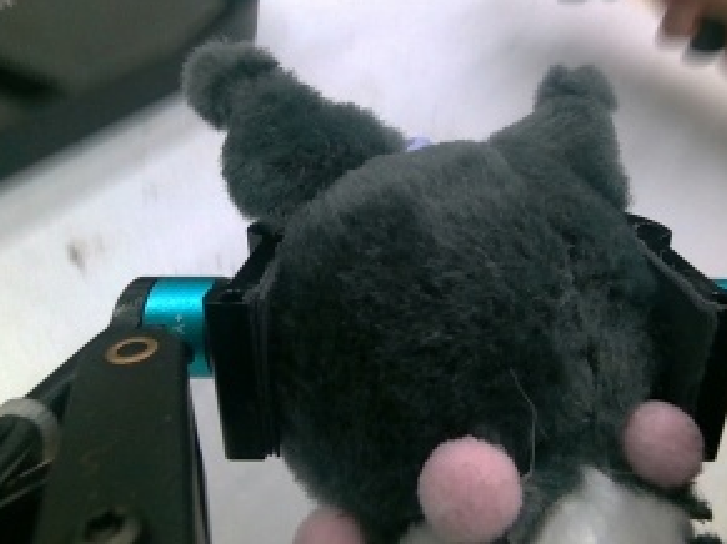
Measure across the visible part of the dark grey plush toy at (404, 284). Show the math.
Physical span: about 5.5 cm
Edges: (272, 317), (629, 230)
Apparent span = sqrt((629 - 272)^2 + (317 - 230)^2) = 367 px
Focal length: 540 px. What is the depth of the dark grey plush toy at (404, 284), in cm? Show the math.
Distance from the camera = focal length * physical span / apparent span = 540 * 5.5 / 367 = 8.1 cm
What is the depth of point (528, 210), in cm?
8.0
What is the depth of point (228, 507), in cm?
16.3
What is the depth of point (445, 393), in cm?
7.2
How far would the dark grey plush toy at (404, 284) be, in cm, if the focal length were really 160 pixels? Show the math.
Distance from the camera = focal length * physical span / apparent span = 160 * 5.5 / 367 = 2.4 cm
